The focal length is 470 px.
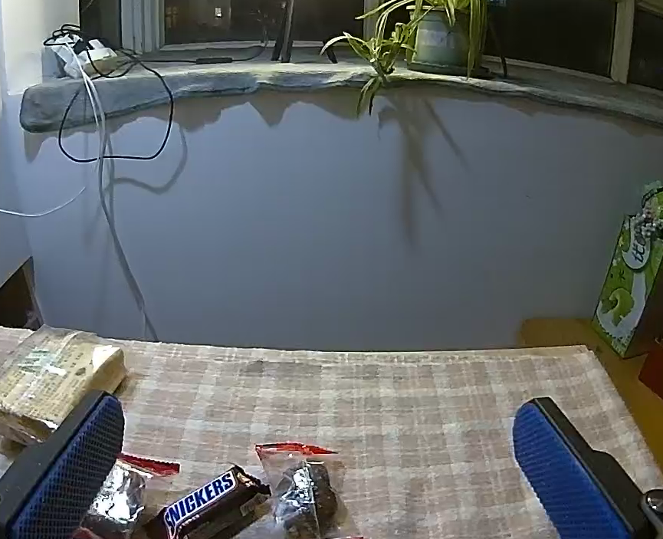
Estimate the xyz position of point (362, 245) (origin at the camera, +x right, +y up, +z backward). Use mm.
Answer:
(53, 40, -799)

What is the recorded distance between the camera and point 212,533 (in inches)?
9.37

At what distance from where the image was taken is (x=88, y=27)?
41.25 inches

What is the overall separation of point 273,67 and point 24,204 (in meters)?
0.529

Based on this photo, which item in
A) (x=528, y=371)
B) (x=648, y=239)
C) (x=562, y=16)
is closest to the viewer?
(x=528, y=371)

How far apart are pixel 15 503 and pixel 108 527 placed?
0.647ft

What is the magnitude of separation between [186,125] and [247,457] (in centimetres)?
55.9

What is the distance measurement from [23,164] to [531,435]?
35.12 inches

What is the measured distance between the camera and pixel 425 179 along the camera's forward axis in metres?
0.747

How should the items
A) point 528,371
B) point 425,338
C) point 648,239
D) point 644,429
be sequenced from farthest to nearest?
point 425,338
point 648,239
point 644,429
point 528,371

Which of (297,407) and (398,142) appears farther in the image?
(398,142)

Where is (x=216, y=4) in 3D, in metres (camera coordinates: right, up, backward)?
(-0.355, 0.830, -1.286)

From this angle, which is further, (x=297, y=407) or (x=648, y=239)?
(x=648, y=239)

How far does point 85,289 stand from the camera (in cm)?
83.7

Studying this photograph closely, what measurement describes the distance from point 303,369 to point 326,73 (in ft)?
1.537

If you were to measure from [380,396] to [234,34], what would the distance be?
4.350ft

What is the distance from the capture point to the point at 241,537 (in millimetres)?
247

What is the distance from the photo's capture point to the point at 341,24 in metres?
1.309

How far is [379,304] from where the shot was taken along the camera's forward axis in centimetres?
85.3

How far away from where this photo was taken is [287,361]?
0.387 m

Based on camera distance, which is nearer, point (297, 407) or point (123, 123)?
point (297, 407)

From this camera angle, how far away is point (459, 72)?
67.3 centimetres

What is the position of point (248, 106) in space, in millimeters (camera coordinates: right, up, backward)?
(-126, 249, -687)
